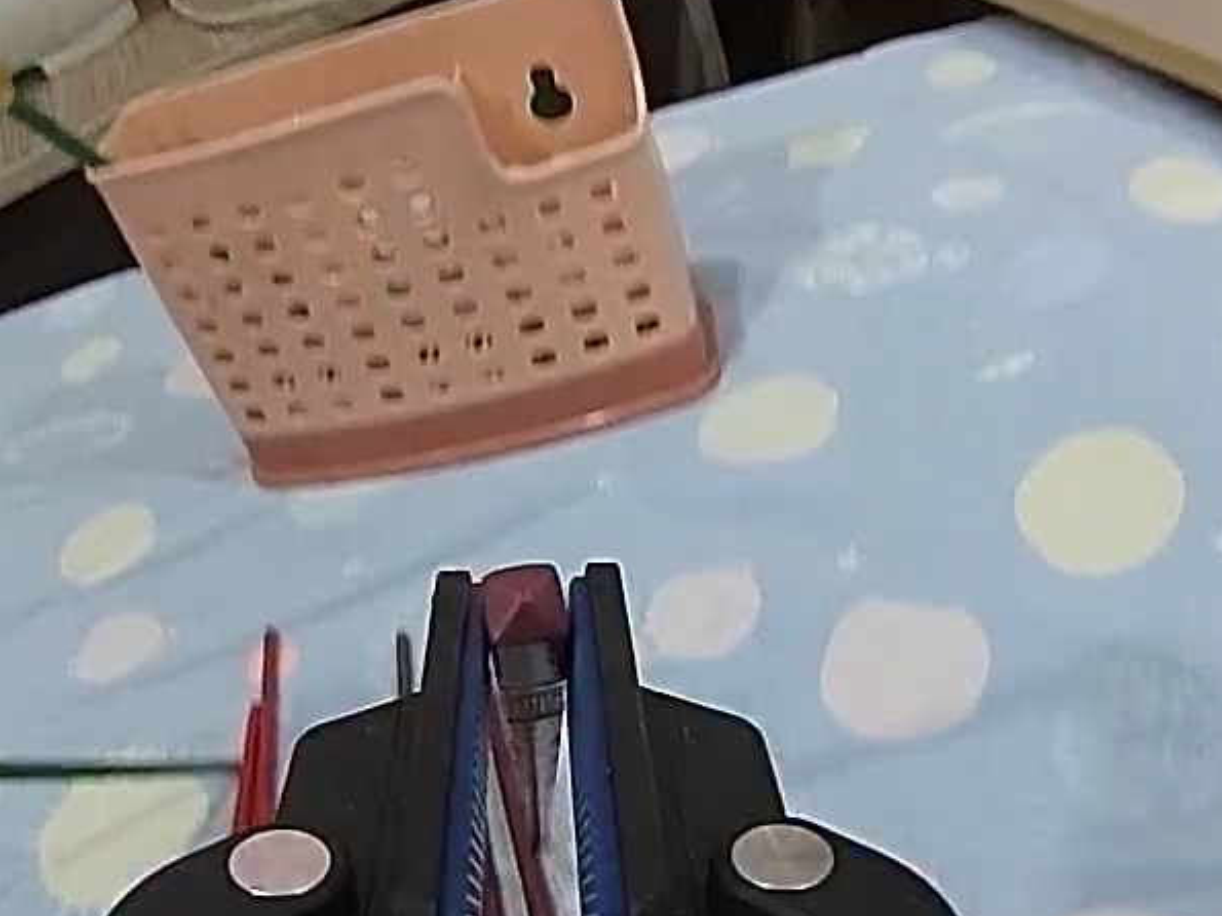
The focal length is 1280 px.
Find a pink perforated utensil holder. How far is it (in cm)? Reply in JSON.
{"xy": [413, 241], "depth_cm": 41.6}
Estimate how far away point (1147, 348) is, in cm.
38.8
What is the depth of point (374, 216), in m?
0.416
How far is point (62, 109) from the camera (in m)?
0.765
